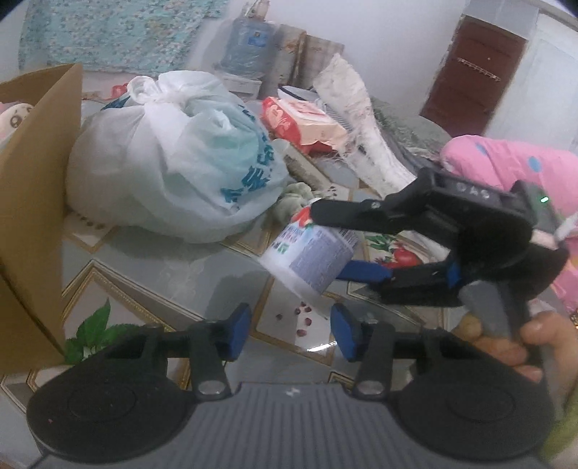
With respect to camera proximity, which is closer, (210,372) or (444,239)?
(210,372)

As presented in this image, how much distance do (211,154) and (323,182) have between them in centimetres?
16.0

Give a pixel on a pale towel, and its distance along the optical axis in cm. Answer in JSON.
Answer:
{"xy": [361, 126], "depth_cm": 44.2}

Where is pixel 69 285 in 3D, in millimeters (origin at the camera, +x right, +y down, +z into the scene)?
(-170, 29, 152)

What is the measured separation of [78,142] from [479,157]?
79.6 cm

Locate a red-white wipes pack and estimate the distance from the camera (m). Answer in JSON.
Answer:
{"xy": [300, 121], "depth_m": 0.423}

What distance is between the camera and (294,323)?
205 mm

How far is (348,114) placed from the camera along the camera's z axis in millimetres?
497

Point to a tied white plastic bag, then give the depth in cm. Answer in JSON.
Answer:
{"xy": [173, 159], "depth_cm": 18.1}

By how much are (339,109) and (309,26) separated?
5.011 ft

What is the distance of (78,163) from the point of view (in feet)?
0.570

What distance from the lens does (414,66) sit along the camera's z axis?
2.061 m

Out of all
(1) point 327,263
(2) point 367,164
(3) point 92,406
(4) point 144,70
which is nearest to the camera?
(3) point 92,406

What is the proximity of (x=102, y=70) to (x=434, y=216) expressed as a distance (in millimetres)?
1951

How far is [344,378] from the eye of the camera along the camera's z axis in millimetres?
182

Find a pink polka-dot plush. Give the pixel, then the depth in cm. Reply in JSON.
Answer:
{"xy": [506, 162], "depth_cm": 54.3}

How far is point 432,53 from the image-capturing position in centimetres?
199.1

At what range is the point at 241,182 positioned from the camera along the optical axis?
8.65 inches

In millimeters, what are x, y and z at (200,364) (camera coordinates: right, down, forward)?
(-27, 34, 70)

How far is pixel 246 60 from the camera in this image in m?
1.392

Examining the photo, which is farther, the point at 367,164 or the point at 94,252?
the point at 367,164

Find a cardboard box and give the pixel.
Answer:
(33,202)
